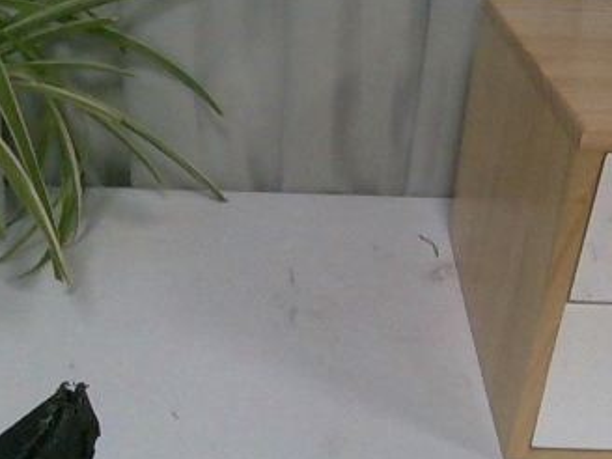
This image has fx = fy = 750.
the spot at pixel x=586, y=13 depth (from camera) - 49.1 cm
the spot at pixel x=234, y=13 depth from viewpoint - 61.9 cm
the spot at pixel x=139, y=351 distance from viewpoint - 50.6 cm
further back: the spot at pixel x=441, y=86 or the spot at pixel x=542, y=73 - the spot at pixel x=441, y=86
